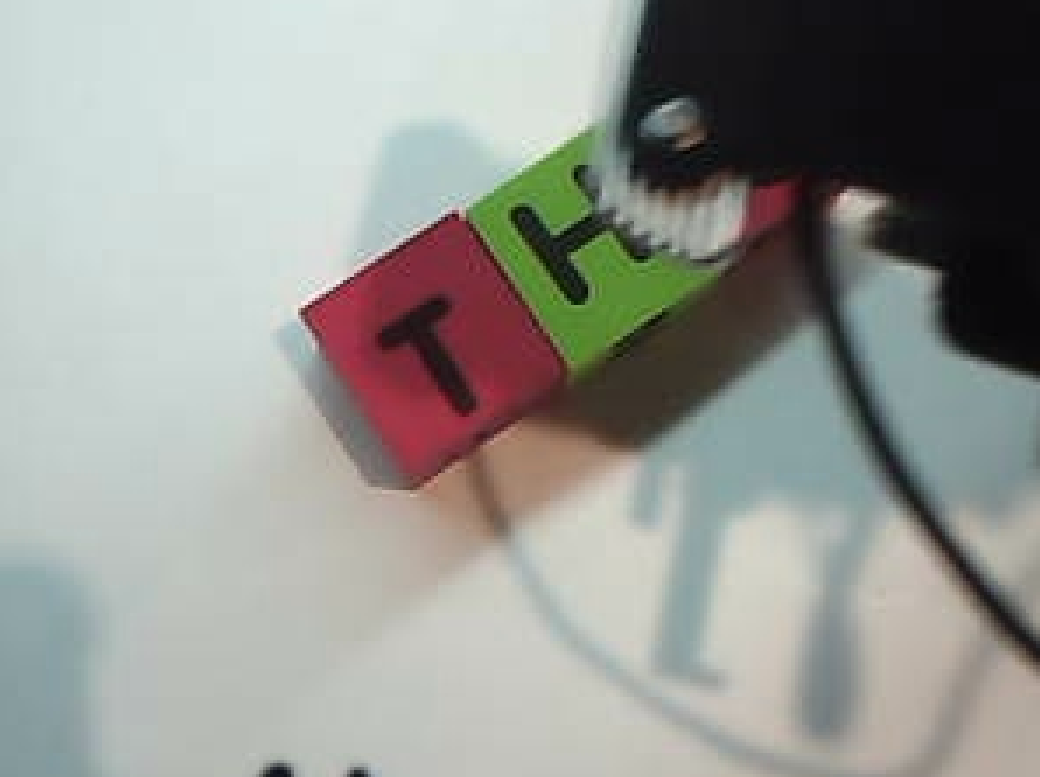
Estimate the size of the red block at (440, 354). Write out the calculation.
Physical span: about 5.4 cm
Edge pixels: (377, 259), (493, 433)
Apparent span = sqrt((493 - 377)^2 + (433 - 259)^2) = 209 px
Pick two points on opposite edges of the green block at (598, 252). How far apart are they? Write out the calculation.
Physical span: about 5.2 cm
Edge pixels: (536, 164), (649, 324)
Apparent span = sqrt((649 - 536)^2 + (324 - 164)^2) = 196 px
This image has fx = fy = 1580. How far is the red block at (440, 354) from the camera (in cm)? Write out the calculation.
Distance = focal length * physical span / apparent span = 1580 * 5.4 / 209 = 40.8 cm
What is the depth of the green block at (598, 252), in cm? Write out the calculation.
Distance = focal length * physical span / apparent span = 1580 * 5.2 / 196 = 41.9 cm
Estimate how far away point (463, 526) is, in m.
0.445
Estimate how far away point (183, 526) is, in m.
0.447
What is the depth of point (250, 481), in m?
0.450
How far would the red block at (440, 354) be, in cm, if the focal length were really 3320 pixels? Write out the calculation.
Distance = focal length * physical span / apparent span = 3320 * 5.4 / 209 = 85.8 cm
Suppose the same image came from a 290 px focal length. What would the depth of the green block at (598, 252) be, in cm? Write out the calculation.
Distance = focal length * physical span / apparent span = 290 * 5.2 / 196 = 7.7 cm
